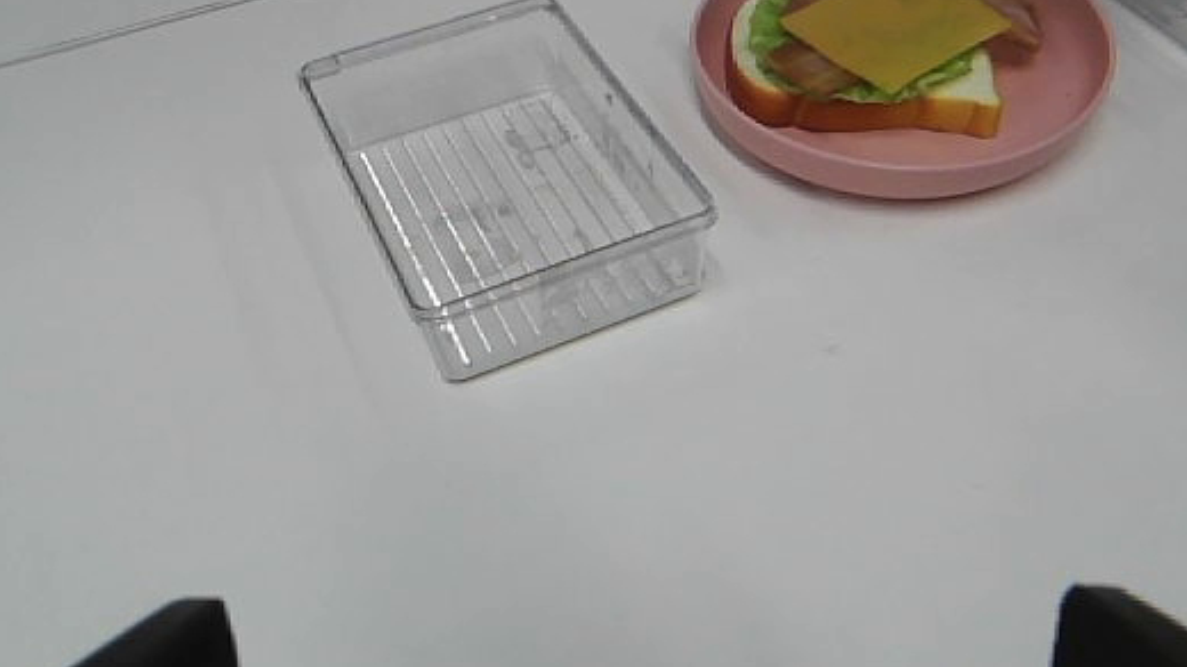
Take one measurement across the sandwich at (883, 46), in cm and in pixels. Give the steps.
True size ~ 15.4 cm
Edges: (732, 40), (1029, 52)
Size in the image = sqrt((1029 - 732)**2 + (52 - 40)**2) = 297 px
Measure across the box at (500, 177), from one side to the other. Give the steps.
True size ~ 13.6 cm
Edges: (377, 236), (639, 112)
Size in the image = sqrt((639 - 377)**2 + (236 - 112)**2) = 290 px
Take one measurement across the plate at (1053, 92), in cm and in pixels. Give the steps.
True size ~ 20.5 cm
Edges: (695, 62), (1115, 62)
Size in the image = 1115 - 695 = 420 px
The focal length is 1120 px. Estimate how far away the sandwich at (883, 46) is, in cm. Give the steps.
Depth = focal length * true size / size in the image = 1120 * 15.4 / 297 = 58.1 cm
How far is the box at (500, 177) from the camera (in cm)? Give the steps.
Depth = focal length * true size / size in the image = 1120 * 13.6 / 290 = 52.5 cm
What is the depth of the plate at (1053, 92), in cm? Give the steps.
Depth = focal length * true size / size in the image = 1120 * 20.5 / 420 = 54.7 cm
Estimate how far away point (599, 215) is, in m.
0.537
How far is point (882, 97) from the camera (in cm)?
54.4
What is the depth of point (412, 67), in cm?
56.3
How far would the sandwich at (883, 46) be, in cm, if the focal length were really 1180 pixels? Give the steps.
Depth = focal length * true size / size in the image = 1180 * 15.4 / 297 = 61.2 cm
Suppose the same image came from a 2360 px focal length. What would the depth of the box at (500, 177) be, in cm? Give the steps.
Depth = focal length * true size / size in the image = 2360 * 13.6 / 290 = 110.7 cm
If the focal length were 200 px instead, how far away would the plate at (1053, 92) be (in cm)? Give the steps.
Depth = focal length * true size / size in the image = 200 * 20.5 / 420 = 9.8 cm
